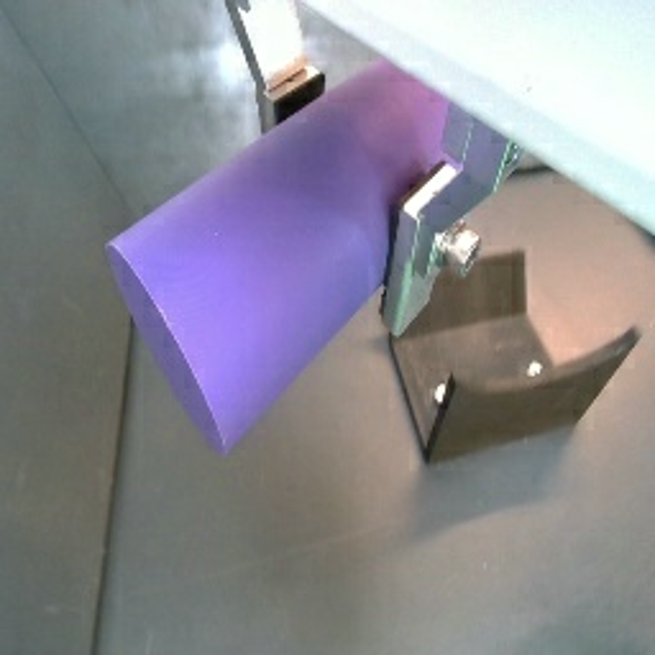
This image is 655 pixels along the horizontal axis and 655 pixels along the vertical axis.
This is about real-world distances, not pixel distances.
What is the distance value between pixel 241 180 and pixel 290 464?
0.187m

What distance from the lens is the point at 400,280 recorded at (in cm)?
13.1

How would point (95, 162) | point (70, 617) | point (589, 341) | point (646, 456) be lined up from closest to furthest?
point (70, 617) → point (646, 456) → point (589, 341) → point (95, 162)

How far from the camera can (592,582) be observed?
0.238m

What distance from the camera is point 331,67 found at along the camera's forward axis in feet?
1.298

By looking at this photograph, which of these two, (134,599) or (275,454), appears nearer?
(134,599)

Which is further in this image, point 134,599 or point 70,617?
point 134,599

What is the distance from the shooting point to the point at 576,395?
0.853 feet

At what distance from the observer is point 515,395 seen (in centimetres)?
24.0

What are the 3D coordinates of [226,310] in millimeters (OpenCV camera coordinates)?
(-24, -4, 102)

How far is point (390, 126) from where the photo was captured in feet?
0.436

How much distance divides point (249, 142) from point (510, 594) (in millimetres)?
348

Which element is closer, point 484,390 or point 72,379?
point 484,390

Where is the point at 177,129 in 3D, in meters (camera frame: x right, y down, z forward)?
(-0.134, -0.143, 0.376)

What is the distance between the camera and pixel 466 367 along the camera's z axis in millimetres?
305

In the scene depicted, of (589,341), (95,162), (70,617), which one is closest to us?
(70,617)

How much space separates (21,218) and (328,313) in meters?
0.270

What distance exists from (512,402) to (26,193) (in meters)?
0.354

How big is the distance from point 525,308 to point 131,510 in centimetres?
31.9

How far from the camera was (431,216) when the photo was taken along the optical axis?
0.115 metres

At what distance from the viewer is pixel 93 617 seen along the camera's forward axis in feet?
0.718

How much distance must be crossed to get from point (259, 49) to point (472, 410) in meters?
0.187

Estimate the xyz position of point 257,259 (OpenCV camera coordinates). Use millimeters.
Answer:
(-17, -14, 107)
